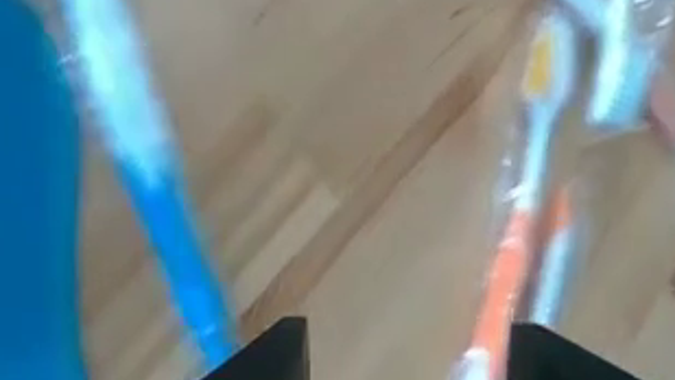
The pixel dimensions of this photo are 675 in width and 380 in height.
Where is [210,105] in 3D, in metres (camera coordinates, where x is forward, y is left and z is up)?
(0.189, 0.034, 0.022)

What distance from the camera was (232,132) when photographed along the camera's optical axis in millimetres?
192

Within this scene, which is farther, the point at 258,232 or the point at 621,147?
the point at 621,147

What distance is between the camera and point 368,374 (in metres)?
0.214

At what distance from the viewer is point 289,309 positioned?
0.659 feet

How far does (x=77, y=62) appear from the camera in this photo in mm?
171

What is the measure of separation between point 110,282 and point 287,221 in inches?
2.02

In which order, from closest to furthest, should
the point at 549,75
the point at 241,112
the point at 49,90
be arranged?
the point at 49,90 → the point at 241,112 → the point at 549,75

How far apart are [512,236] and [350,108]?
2.94 inches

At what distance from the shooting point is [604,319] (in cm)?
26.8

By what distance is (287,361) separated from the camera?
3.37 inches

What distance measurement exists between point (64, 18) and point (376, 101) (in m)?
0.090

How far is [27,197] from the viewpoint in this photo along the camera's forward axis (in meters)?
0.166

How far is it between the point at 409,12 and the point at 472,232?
7.4cm

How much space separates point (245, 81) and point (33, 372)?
0.091 meters

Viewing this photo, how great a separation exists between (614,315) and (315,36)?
0.162 meters

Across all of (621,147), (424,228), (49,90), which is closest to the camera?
(49,90)

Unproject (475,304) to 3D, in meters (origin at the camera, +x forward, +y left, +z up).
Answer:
(0.235, -0.046, -0.038)

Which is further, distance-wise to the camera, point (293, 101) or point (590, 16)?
point (590, 16)

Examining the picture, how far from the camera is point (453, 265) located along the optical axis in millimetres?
231

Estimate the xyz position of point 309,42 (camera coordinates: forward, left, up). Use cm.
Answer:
(20.4, 0.8, 4.2)

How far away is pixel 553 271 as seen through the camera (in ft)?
0.818

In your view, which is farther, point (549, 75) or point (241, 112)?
point (549, 75)
